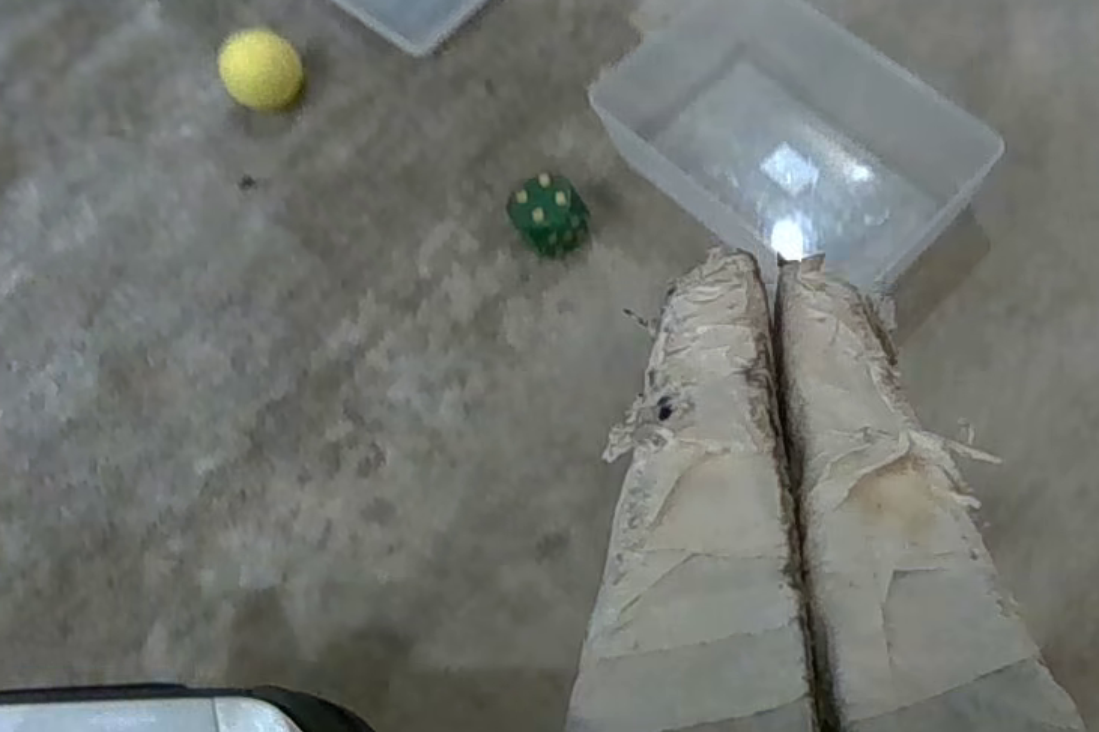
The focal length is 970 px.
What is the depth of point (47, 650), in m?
0.691
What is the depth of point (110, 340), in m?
0.781
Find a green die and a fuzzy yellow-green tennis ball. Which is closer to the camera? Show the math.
Green die: at (543, 206), depth ~ 73.1 cm
Fuzzy yellow-green tennis ball: at (263, 75), depth ~ 80.9 cm
Compare the depths: 73.1 < 80.9
Closer to the camera: green die
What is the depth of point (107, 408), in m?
0.760
